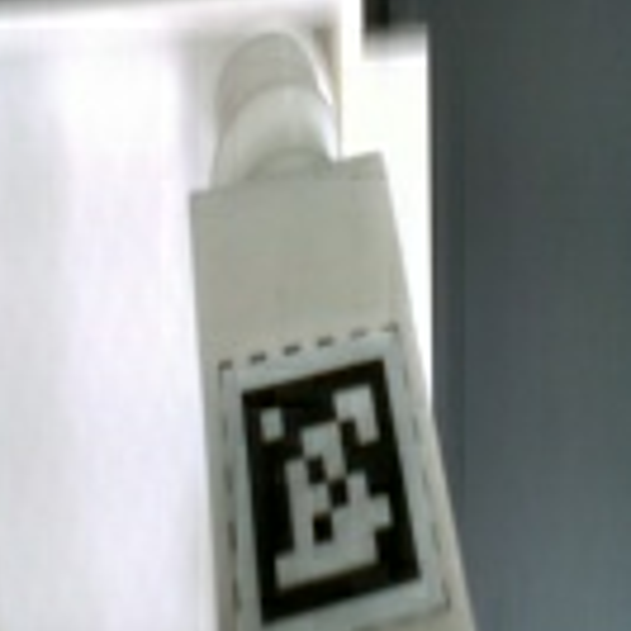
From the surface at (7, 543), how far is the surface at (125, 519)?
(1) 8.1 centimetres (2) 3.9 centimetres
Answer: 2
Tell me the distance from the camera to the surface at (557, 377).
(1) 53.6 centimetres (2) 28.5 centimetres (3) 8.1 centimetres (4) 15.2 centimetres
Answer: 2
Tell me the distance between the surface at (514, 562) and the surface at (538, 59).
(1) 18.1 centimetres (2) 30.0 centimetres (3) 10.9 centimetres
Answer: 3
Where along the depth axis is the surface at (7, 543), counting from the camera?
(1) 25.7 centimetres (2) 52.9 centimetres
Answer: 1
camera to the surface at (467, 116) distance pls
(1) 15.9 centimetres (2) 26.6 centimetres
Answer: 2
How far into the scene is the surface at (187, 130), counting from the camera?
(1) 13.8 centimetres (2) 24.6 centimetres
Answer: 2
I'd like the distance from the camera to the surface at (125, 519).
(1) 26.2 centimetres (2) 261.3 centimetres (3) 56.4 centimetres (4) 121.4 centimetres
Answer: 1
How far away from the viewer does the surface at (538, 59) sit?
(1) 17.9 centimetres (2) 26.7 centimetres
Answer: 2
